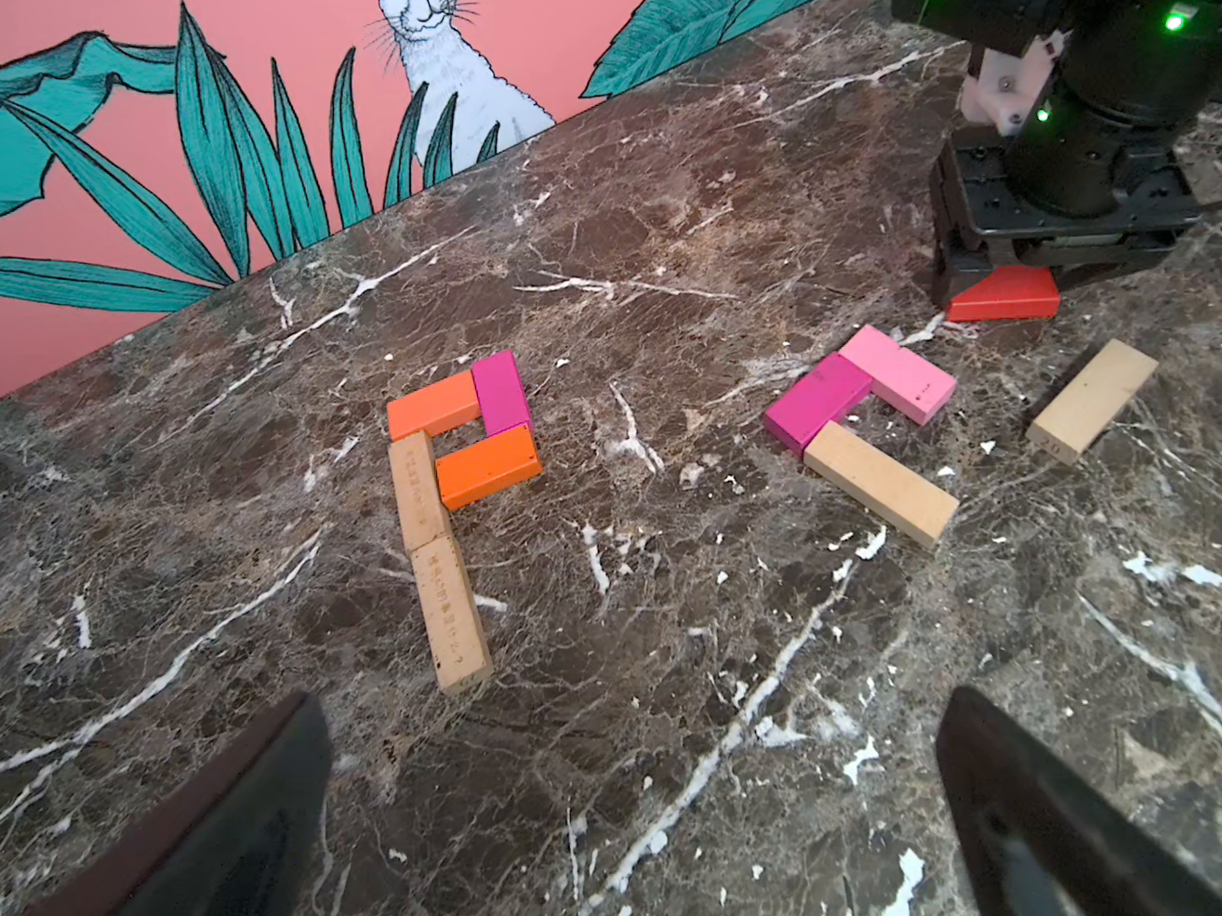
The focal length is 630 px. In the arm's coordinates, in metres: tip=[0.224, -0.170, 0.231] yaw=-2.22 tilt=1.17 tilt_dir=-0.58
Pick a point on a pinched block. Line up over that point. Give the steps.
Pinched block: pixel (1002, 298)
Where the gripper would land: (711, 852)
Offset right in the image ≈ 0.199 m
Offset up in the image ≈ 0.251 m
Image right, in the arm's axes = (cos(yaw), sin(yaw)) = (cos(-2.22), sin(-2.22)) = (-0.605, -0.797)
Image up, in the arm's axes = (-sin(yaw), cos(yaw)) = (0.797, -0.605)
Move = offset right × image right + offset up × image up = 0.199 × (-0.605, -0.797) + 0.251 × (0.797, -0.605) = (0.080, -0.310) m
Target = tip + move = (0.224, -0.170) + (0.080, -0.310) = (0.304, -0.480) m
Distance to move = √(0.080² + (-0.310)²) = 0.320 m
Lined up to begin with (within 0.02 m)? 0.320 ≥ 0.02, so no
